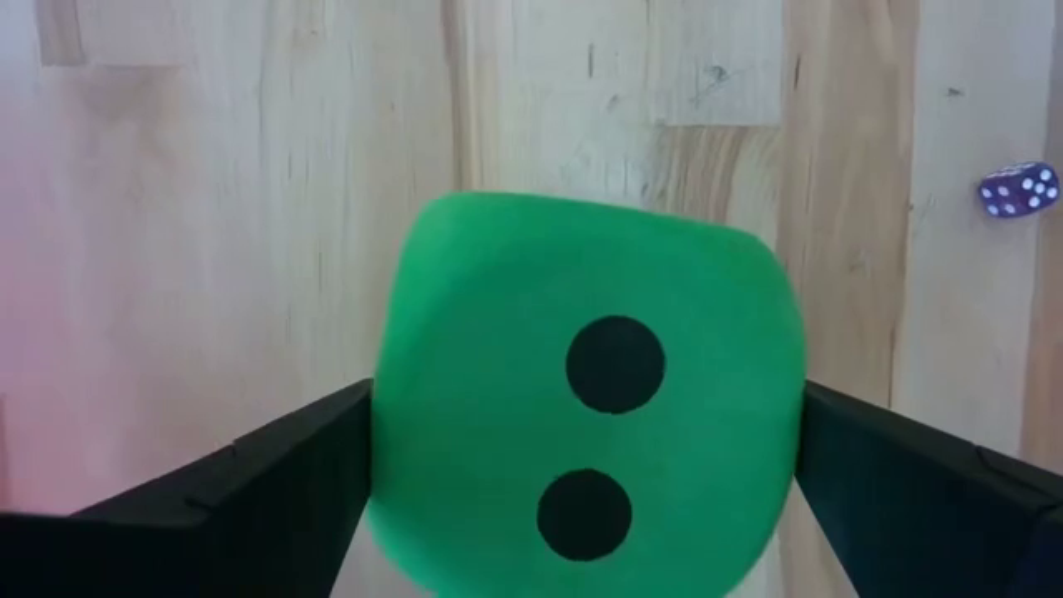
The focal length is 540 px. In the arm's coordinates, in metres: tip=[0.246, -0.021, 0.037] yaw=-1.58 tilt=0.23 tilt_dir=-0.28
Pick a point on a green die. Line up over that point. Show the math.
Green die: at (588, 387)
Where the gripper would land: (585, 397)
Gap right in the image ≈ -0.002 m
Gap up in the image ≈ 0.008 m
Image right, in the arm's axes = (cos(yaw), sin(yaw)) = (cos(-1.58), sin(-1.58)) = (-0.009, -1.000)
Image up, in the arm's axes = (-sin(yaw), cos(yaw)) = (1.000, -0.009)
Move = gap right × image right + gap up × image up = -0.002 × (-0.009, -1.000) + 0.008 × (1.000, -0.009) = (0.008, 0.002) m
Target = tip + move = (0.246, -0.021) + (0.008, 0.002) = (0.254, -0.019) m
Distance to move = √(0.008² + 0.002²) = 0.008 m
Lined up before moving (within 0.02 m)? 0.008 < 0.02, so yes
